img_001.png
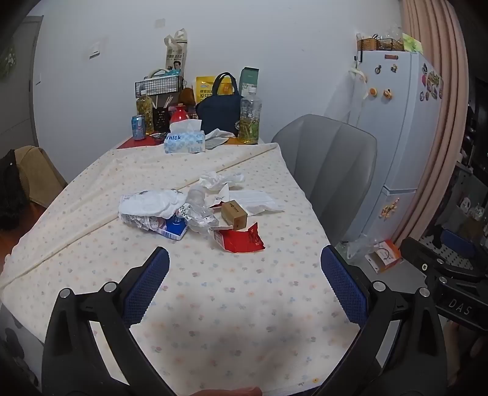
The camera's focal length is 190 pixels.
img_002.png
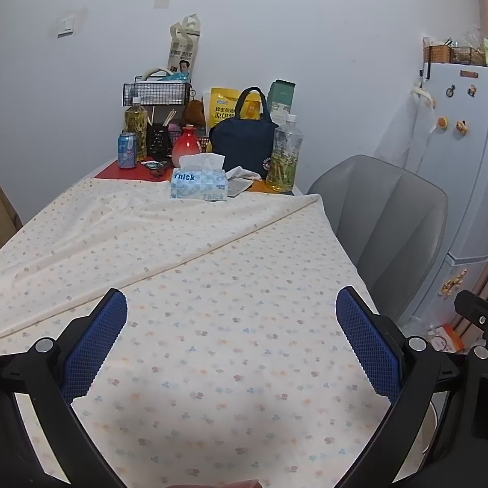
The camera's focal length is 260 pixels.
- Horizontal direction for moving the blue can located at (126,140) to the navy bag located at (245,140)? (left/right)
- right
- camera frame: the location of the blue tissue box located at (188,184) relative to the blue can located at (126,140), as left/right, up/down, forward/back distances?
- right by 23cm, then down by 17cm, then back by 16cm
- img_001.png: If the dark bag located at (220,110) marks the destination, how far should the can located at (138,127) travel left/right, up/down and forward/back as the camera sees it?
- right by 37cm, then up by 6cm, then forward by 4cm
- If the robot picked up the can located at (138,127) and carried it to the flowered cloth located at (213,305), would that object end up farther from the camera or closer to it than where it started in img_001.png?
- closer
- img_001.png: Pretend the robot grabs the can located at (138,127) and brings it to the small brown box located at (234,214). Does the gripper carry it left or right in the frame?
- right
